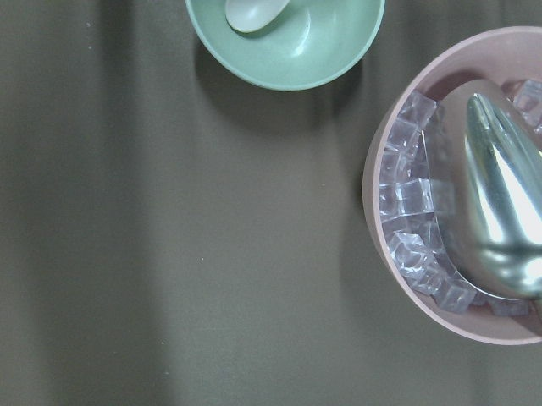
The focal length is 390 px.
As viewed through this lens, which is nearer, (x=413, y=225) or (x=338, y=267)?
(x=413, y=225)

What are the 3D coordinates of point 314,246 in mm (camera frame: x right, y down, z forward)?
(35, 37, 326)

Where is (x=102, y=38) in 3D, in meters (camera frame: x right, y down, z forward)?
(-0.129, -0.124, 0.297)

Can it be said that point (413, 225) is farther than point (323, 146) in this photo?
No

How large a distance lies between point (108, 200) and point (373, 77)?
23.5 centimetres

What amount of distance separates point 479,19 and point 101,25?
31.0cm

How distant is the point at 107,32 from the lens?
0.974ft

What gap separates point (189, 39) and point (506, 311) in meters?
0.310

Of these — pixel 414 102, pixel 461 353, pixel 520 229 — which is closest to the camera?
pixel 520 229

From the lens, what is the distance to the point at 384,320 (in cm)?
33.8

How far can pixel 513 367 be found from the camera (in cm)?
35.6

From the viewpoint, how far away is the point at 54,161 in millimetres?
297

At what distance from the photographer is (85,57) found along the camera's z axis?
0.970ft

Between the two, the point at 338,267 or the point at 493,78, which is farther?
the point at 338,267

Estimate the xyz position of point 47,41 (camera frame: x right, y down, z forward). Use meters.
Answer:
(-0.168, -0.120, 0.292)

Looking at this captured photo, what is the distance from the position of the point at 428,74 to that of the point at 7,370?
1.214 feet

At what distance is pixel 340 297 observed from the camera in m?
0.332

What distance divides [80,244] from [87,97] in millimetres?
113

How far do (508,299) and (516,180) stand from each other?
79 millimetres

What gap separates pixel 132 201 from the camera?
306 mm

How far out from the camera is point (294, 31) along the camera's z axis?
12.17 inches

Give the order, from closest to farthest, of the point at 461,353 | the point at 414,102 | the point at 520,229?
the point at 520,229 < the point at 414,102 < the point at 461,353

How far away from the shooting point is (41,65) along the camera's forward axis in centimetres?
29.2
